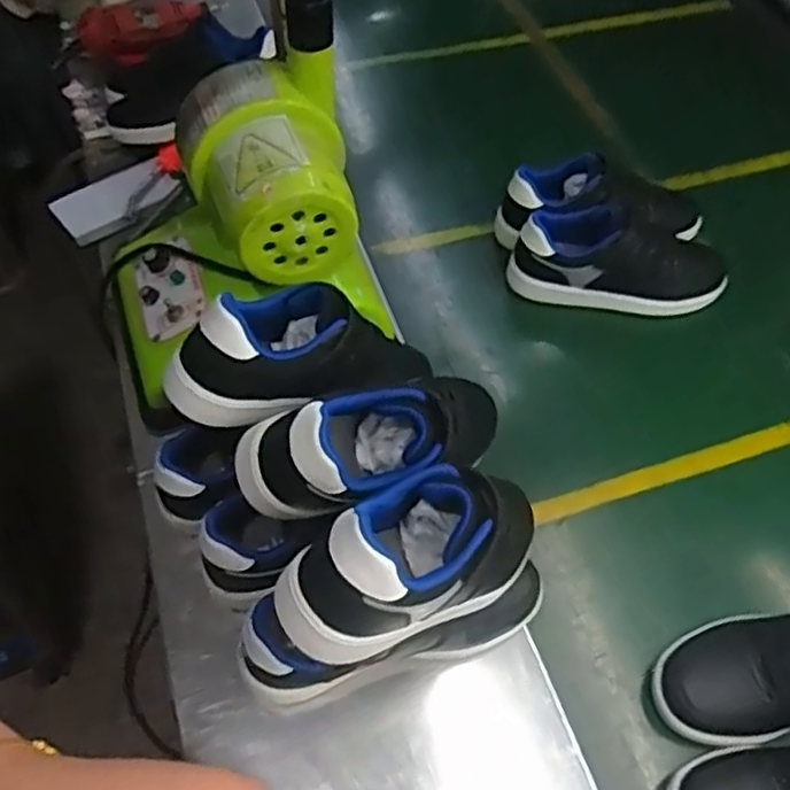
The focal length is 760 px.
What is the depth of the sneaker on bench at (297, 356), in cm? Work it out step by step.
Edges: (171, 406), (406, 344)
True size parallel to the image plane: about 17.4 cm
Apparent size = sqrt((406 - 171)^2 + (406 - 344)^2) = 243 px
Distance = focal length * true size / apparent size = 760 * 17.4 / 243 = 54.4 cm
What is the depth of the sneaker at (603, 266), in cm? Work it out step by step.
Edges: (511, 248), (727, 275)
True size parallel to the image plane: about 22.6 cm
Apparent size = sqrt((727 - 511)^2 + (275 - 248)^2) = 218 px
Distance = focal length * true size / apparent size = 760 * 22.6 / 218 = 78.8 cm
